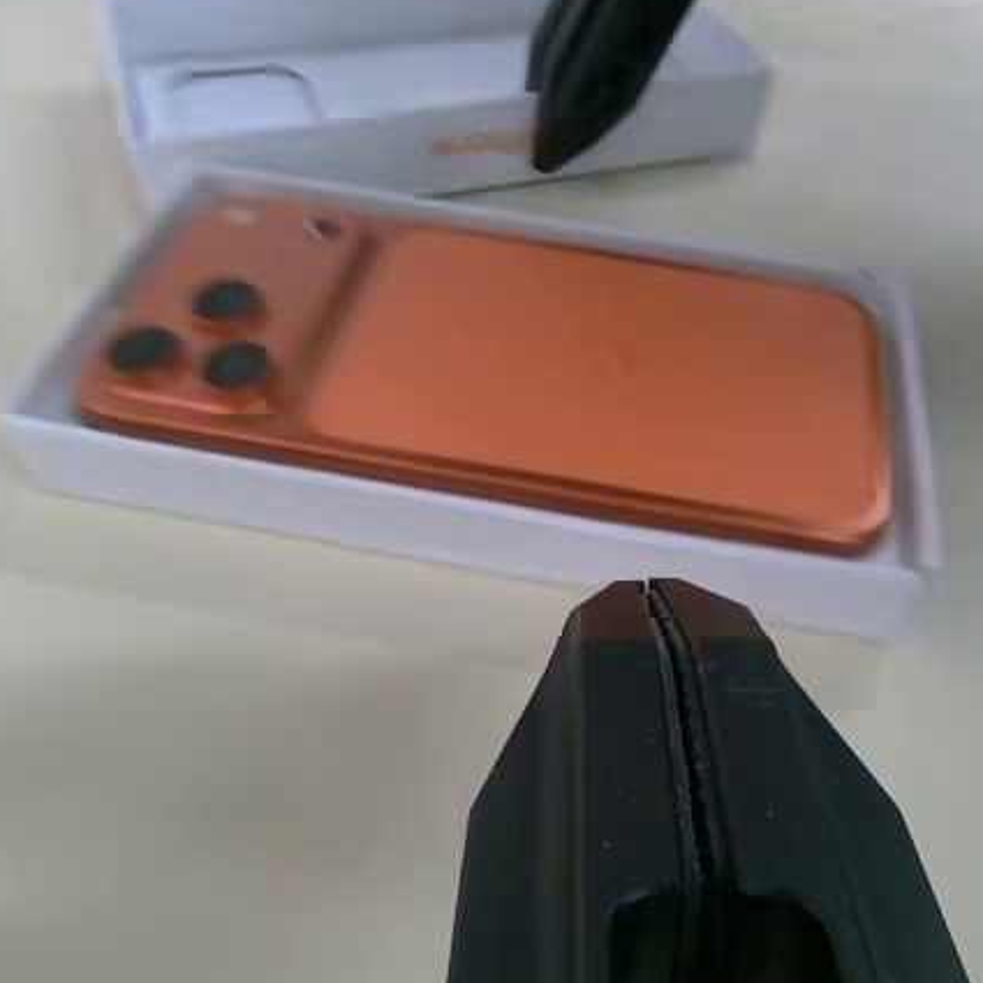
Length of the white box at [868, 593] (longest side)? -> 18.0 centimeters
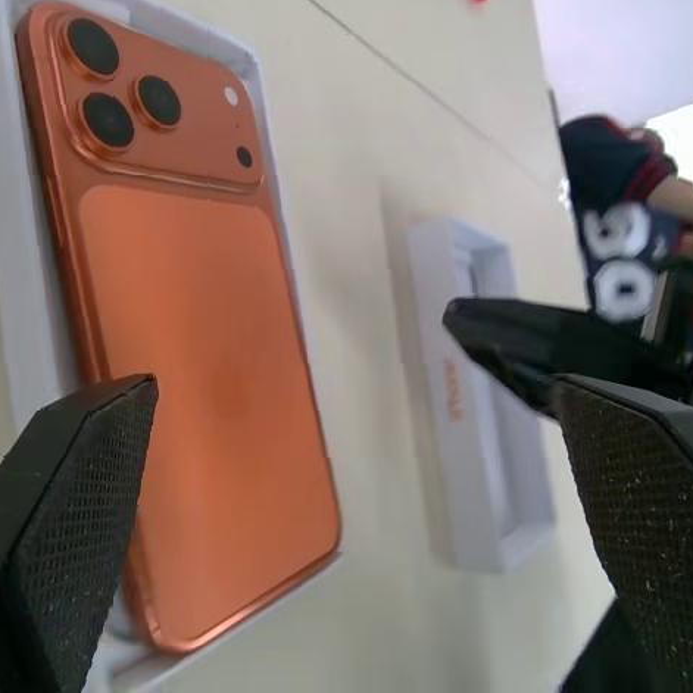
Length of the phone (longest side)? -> 16.0 centimeters
